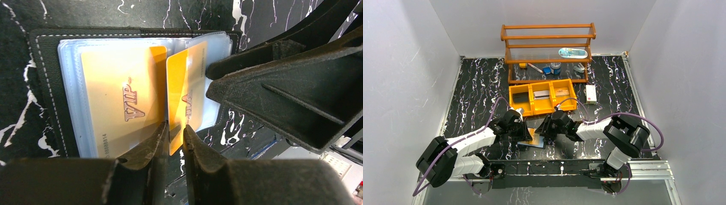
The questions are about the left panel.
The gold VIP credit card at 119,93 within 3 cm of the fingers' ends? Write 1 for yes and 0 for no. Answer: 0
